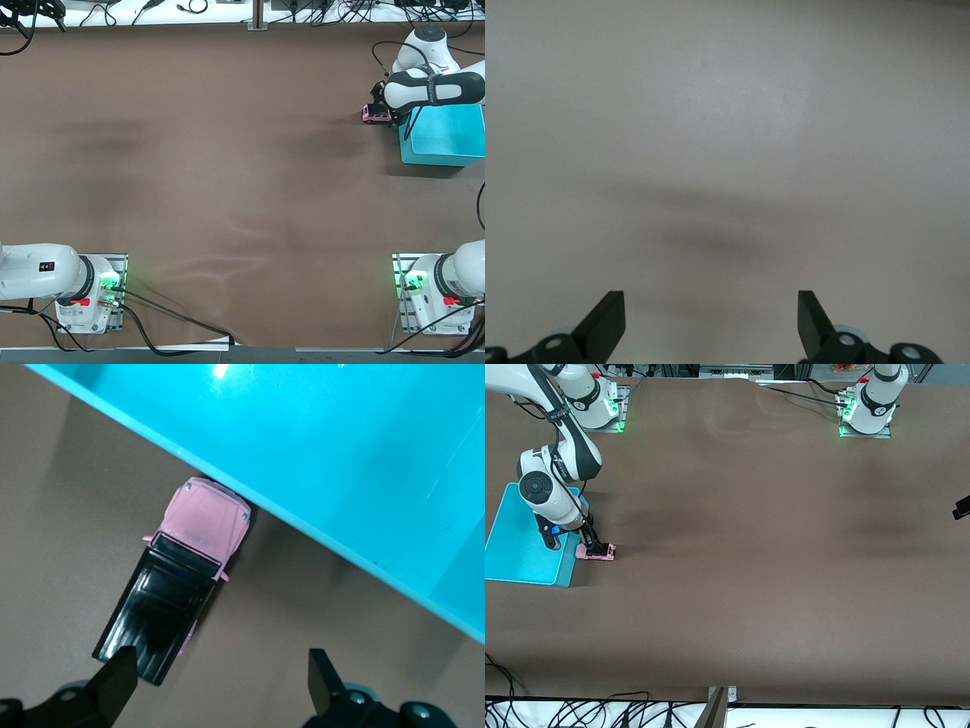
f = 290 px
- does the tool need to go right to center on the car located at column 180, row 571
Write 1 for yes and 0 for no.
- 0
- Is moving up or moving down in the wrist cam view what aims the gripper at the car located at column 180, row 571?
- up
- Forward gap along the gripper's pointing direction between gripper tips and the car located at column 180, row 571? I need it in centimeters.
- 0.9 centimetres
